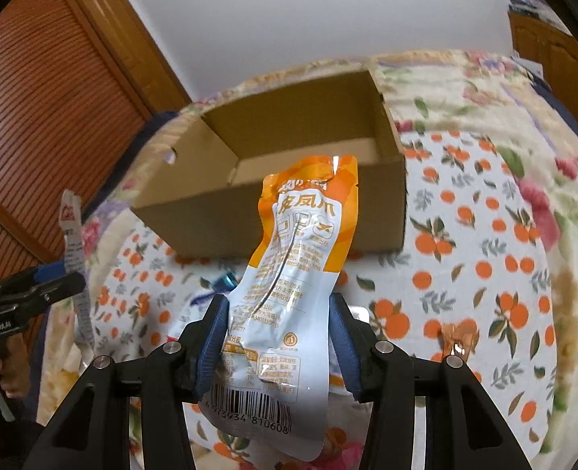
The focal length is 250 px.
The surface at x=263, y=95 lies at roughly 35.8 centimetres from the camera.
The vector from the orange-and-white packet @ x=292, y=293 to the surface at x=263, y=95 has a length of 35.9 centimetres.
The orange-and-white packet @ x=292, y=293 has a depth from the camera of 10.8 centimetres.
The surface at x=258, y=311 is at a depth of 10.4 centimetres.
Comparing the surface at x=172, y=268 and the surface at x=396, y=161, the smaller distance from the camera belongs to the surface at x=396, y=161.
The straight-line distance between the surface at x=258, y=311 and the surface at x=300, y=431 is 5.8 centimetres.
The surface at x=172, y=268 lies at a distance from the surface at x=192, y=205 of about 17.1 centimetres.
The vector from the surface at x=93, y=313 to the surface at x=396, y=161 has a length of 53.9 centimetres.
